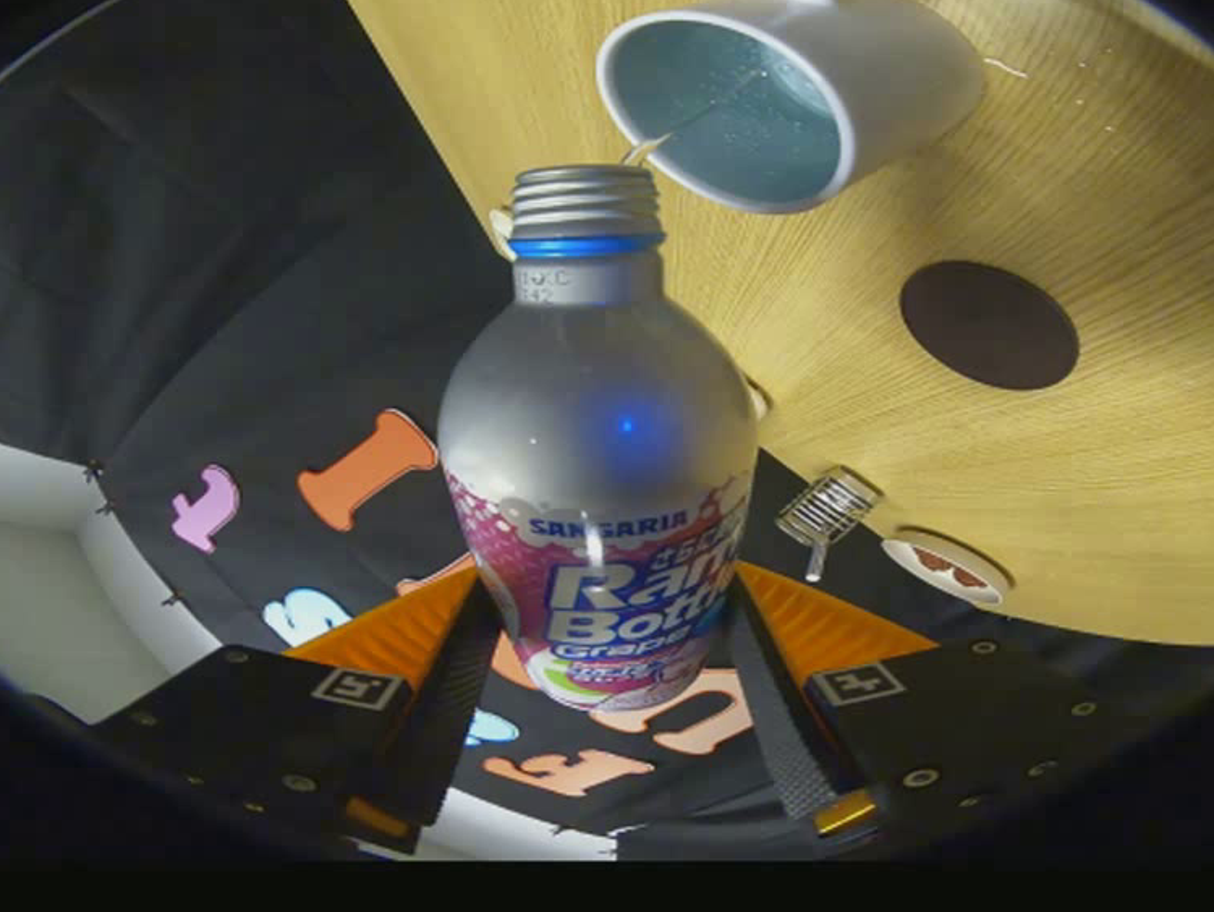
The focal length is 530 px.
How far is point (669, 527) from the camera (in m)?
0.09
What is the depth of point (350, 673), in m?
0.07
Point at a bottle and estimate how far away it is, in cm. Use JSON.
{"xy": [598, 441], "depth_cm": 8.5}
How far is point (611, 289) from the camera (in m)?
0.09
